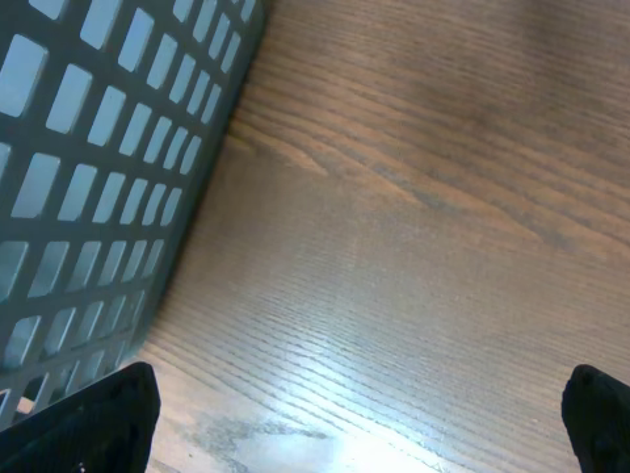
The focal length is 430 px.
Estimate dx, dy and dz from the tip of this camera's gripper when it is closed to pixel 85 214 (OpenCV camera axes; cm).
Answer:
(-12.6, -4.5, 13.6)

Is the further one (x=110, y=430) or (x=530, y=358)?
(x=530, y=358)

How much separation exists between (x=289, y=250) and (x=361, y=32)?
0.17 m

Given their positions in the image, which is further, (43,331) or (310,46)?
(310,46)

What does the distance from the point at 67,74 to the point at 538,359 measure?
329 millimetres

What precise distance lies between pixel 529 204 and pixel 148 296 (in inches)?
11.32

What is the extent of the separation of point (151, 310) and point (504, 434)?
0.28m

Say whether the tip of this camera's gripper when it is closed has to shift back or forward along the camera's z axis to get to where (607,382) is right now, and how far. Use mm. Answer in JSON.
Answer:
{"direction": "back", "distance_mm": 19}

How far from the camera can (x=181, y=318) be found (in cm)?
34.7

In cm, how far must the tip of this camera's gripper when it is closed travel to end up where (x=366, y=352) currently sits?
22.4

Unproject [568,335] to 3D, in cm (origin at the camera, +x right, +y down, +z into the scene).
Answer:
(17.6, 6.9, 27.8)

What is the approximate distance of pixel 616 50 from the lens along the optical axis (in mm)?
279

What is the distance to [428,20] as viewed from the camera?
311 mm

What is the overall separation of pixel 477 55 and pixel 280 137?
0.521ft

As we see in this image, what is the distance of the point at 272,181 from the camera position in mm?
334

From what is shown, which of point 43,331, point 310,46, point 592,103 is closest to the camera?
point 43,331

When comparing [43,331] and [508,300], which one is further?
[508,300]

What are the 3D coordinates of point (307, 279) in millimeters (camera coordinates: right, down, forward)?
(-5, 32, 324)

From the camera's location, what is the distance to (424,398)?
0.30 m

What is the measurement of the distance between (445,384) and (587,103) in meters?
0.22

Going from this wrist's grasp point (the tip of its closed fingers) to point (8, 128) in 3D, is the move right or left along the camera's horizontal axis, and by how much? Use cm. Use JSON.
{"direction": "left", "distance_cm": 12.3}

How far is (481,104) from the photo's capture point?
11.78 inches

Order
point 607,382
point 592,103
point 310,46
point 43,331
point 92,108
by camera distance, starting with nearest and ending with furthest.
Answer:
point 607,382 → point 92,108 → point 43,331 → point 592,103 → point 310,46

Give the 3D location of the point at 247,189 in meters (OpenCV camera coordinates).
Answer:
(-0.051, -0.036, 0.339)

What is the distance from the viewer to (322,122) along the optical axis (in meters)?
0.33

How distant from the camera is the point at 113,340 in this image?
1.005 feet

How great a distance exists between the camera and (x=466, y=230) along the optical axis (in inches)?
11.71
